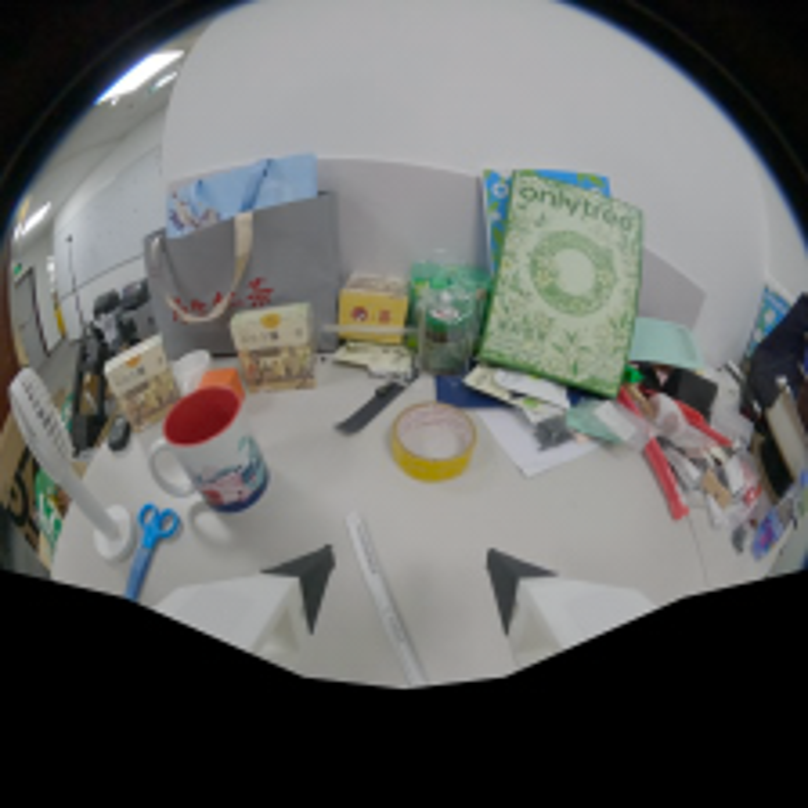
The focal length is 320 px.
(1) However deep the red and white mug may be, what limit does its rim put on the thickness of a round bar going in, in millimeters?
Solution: 75
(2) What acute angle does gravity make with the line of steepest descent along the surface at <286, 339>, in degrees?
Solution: 0
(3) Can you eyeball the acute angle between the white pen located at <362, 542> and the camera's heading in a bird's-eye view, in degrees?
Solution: 22
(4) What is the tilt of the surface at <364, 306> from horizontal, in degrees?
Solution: 87
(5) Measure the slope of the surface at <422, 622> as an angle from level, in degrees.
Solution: 0
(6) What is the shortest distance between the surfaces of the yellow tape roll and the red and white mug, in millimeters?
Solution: 123
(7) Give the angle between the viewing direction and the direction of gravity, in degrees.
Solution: 51
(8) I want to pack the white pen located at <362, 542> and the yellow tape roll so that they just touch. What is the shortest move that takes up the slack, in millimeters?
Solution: 64
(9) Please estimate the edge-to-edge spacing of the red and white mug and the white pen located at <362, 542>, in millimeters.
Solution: 85
